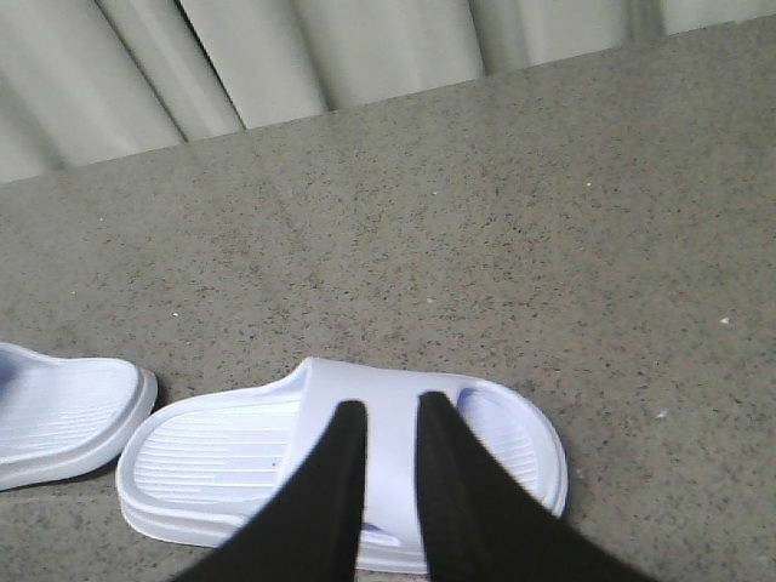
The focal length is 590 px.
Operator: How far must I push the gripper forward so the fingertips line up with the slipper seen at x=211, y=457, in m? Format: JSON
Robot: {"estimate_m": 0.174}
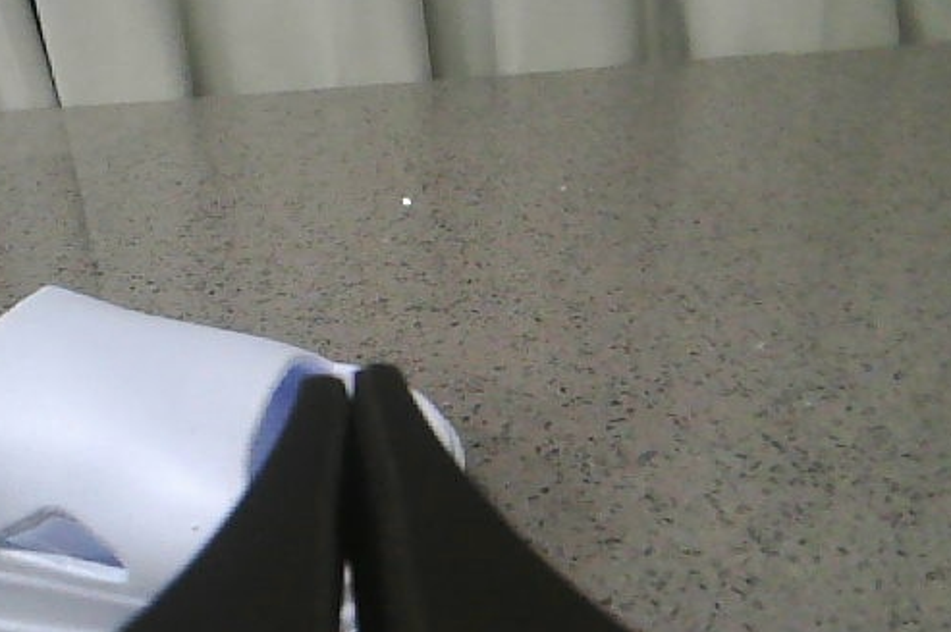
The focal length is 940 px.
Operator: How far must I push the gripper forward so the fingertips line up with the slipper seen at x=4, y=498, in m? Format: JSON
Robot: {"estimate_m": 0.079}
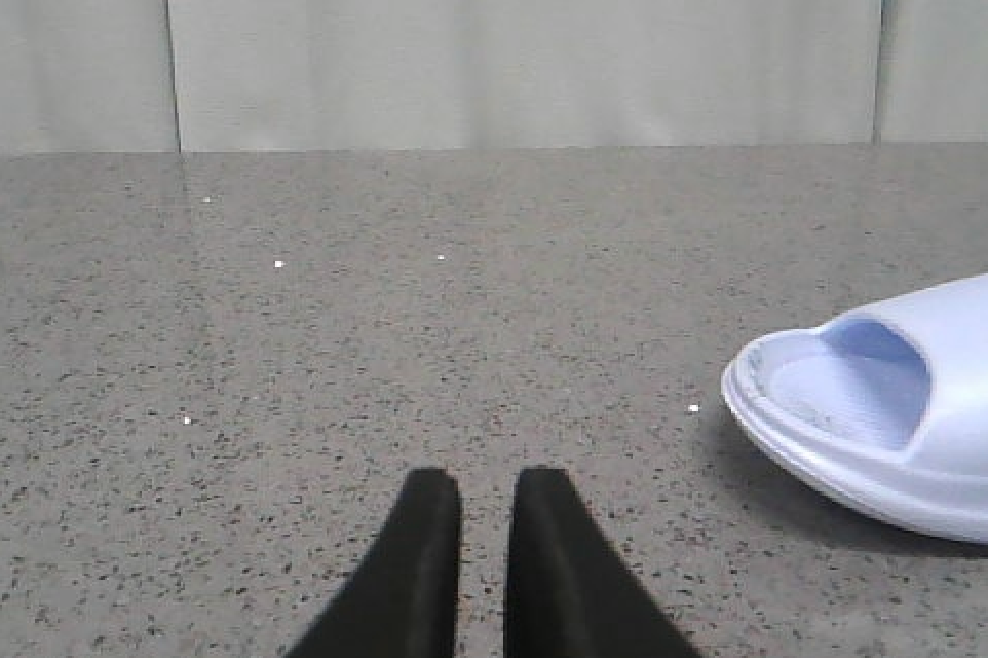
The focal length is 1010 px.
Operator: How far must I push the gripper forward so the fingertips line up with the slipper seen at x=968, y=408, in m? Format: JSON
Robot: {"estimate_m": 0.128}
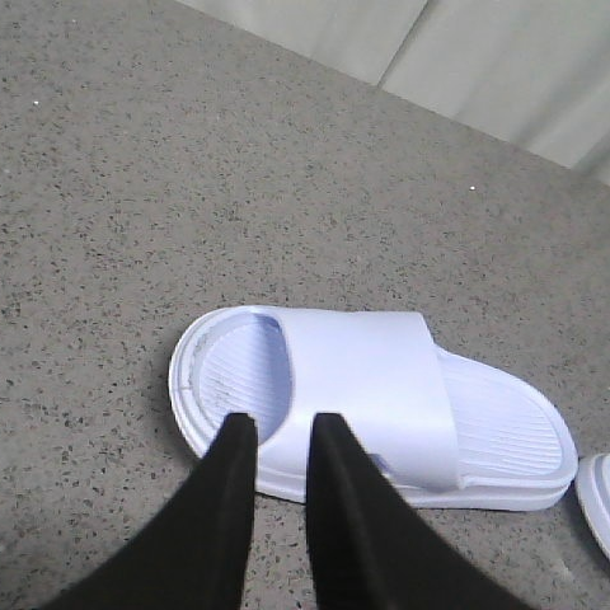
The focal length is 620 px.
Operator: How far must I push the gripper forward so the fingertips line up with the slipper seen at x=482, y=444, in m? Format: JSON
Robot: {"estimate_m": 0.172}
